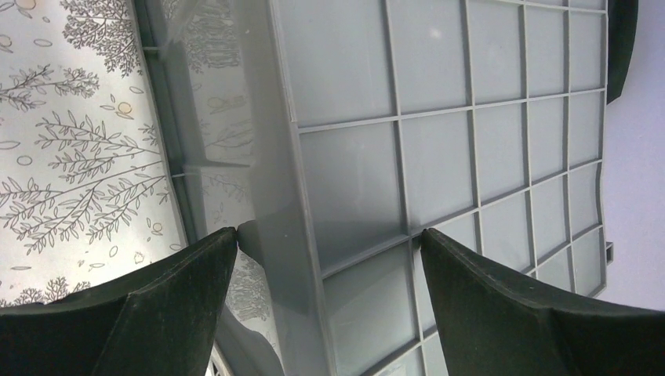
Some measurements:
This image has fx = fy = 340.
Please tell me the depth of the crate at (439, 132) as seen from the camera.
0.144 meters
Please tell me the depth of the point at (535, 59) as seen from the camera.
0.178 meters
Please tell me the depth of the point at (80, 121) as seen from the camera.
0.206 meters
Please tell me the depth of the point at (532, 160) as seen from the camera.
0.187 meters
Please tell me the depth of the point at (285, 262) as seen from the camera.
0.115 meters
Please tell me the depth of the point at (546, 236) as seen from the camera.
0.205 meters
